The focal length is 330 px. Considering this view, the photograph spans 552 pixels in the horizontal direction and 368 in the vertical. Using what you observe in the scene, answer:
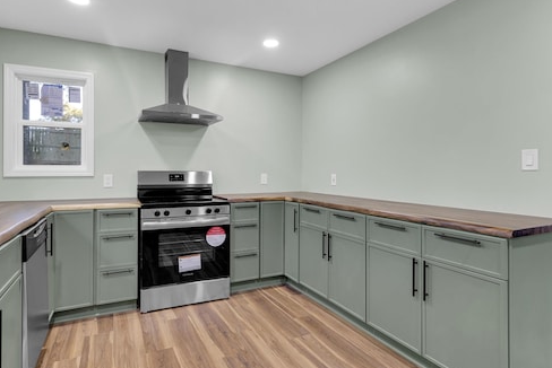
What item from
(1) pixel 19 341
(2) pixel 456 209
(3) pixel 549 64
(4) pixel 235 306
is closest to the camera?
(1) pixel 19 341

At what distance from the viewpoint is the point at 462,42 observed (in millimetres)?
2455

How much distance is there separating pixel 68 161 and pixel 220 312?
2.02m

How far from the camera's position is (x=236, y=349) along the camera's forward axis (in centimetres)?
228

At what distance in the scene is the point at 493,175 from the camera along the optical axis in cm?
228

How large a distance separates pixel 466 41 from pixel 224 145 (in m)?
2.47

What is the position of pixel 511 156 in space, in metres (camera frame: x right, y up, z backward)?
(1.50, 0.18, -2.19)

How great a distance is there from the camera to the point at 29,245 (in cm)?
179

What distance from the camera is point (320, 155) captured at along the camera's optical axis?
4.02 metres

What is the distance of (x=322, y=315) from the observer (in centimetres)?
284

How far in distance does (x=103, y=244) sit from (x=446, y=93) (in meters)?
2.97

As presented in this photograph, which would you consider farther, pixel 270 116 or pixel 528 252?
pixel 270 116

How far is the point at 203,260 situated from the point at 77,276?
102 cm

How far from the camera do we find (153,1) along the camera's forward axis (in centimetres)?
241

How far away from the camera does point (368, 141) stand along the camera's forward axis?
10.9 feet

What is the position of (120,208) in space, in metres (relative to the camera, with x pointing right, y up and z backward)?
(-1.29, -0.20, -2.74)

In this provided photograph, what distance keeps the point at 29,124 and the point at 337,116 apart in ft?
10.0

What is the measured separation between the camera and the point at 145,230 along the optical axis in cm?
281

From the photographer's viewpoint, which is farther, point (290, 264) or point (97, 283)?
point (290, 264)

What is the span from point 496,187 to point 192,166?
9.02ft

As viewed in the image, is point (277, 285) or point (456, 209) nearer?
point (456, 209)

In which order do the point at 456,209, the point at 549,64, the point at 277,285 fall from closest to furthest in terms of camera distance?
the point at 549,64 → the point at 456,209 → the point at 277,285

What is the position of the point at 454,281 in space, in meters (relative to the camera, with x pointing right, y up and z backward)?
(0.97, -0.53, -1.88)
